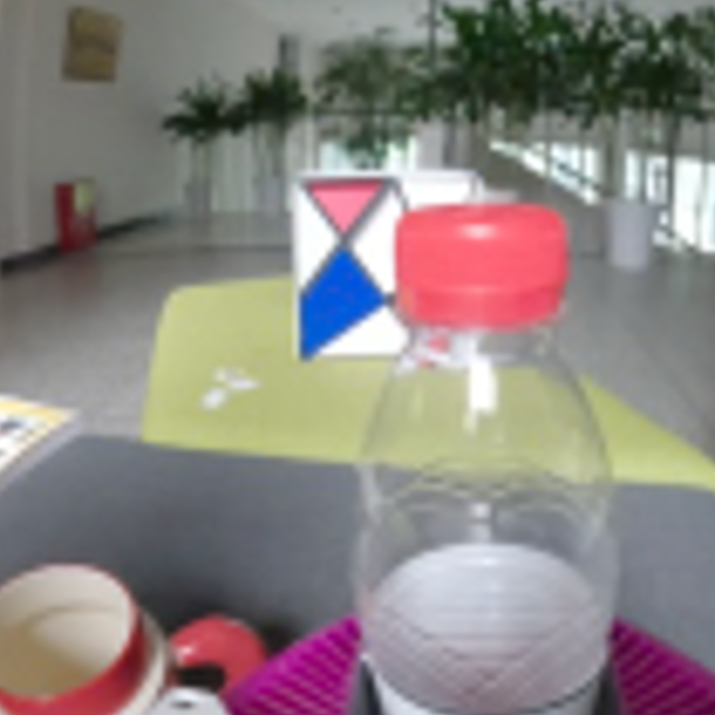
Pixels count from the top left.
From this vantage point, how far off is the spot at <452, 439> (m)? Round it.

Looks like 0.10 meters.

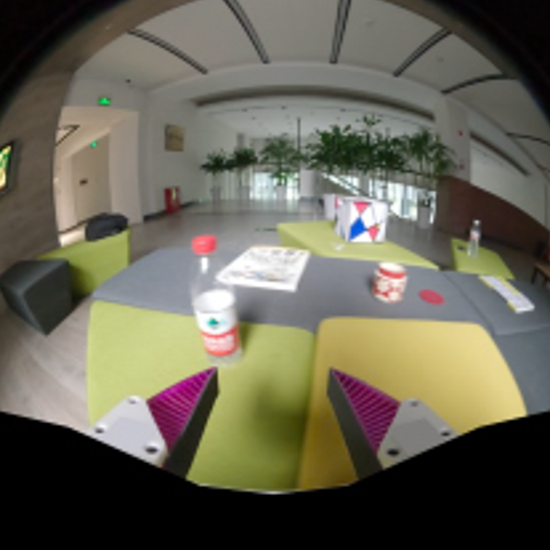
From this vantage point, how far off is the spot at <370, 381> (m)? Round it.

Looks like 0.32 meters.

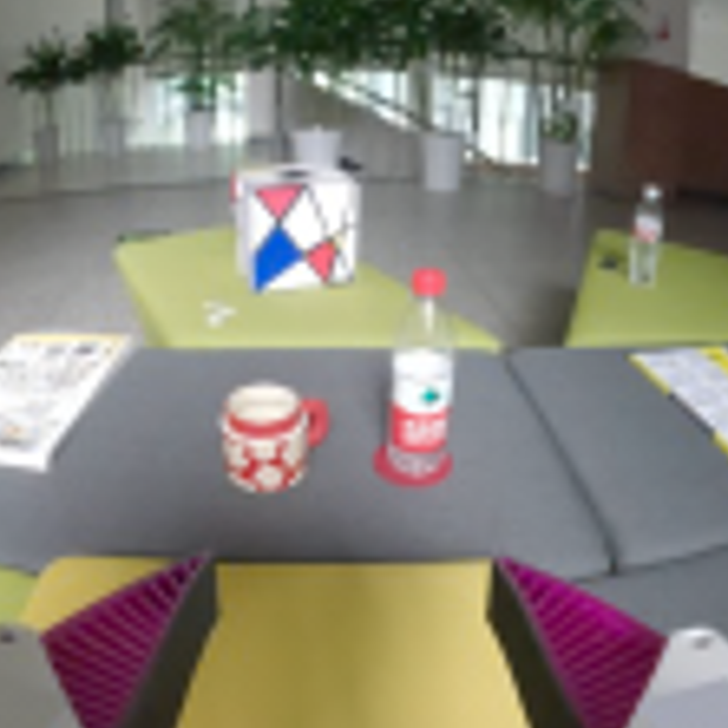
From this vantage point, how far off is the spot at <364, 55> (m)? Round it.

Looks like 3.41 meters.

